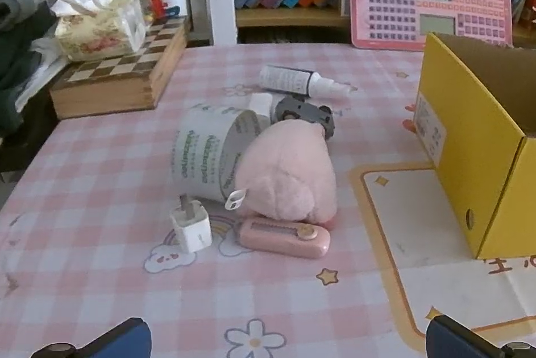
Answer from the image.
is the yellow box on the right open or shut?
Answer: open at the top
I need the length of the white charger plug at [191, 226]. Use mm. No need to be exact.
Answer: 44 millimeters
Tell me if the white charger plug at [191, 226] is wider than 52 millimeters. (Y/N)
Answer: N
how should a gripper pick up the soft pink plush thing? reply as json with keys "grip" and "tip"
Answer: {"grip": "gentle", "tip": "close slowly around the soft body and lift straight up so the things around it don't get knocked"}
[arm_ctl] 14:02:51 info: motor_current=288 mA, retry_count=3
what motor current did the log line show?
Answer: the log line shows a motor current of 288 mA.
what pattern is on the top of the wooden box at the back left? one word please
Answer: checkered
